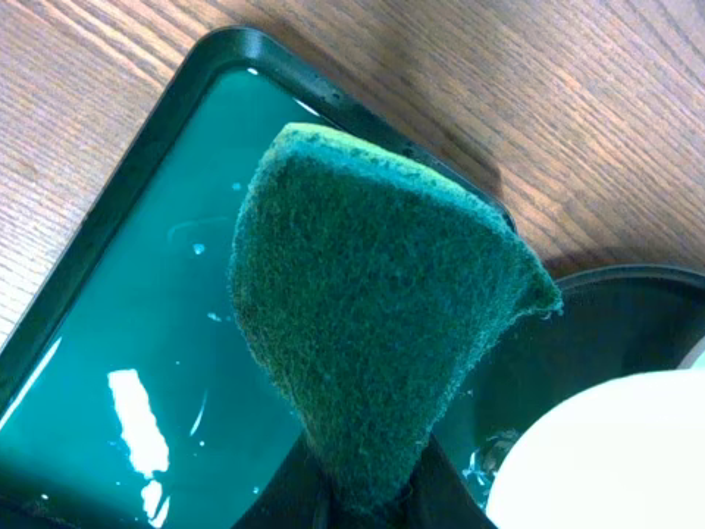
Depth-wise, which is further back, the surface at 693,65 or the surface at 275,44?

the surface at 693,65

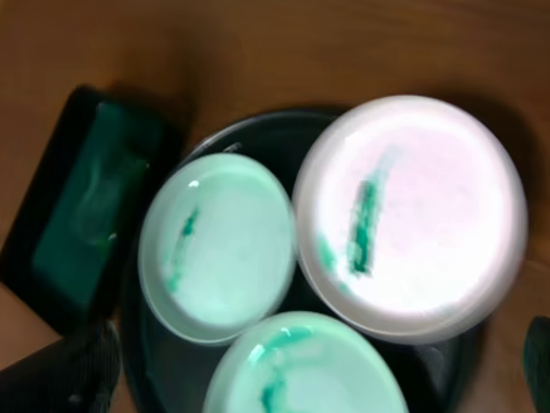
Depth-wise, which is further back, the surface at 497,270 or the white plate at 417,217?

the white plate at 417,217

